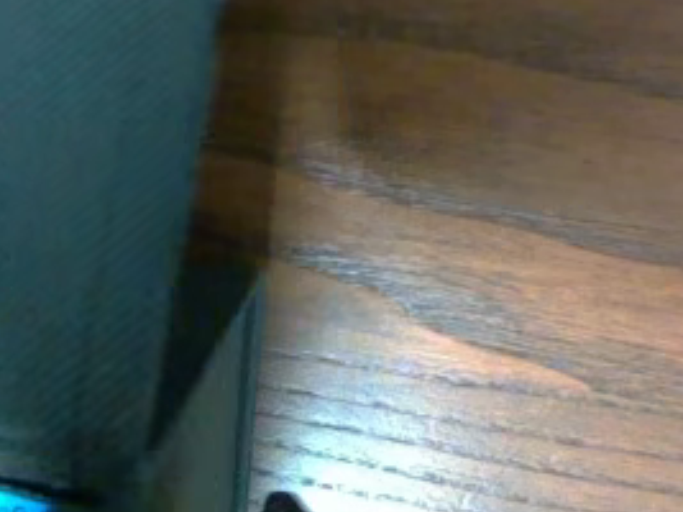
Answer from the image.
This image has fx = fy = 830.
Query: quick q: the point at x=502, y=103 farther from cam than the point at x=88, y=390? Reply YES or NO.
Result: YES
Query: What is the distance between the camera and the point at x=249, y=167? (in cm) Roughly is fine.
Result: 14 centimetres
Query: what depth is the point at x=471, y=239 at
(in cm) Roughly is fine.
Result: 14 centimetres
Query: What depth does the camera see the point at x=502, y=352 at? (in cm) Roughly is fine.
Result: 14 centimetres
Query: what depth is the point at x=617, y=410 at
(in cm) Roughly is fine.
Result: 15 centimetres
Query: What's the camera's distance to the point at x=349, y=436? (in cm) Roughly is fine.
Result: 15 centimetres
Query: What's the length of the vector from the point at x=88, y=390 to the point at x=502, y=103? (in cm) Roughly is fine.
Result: 9 centimetres
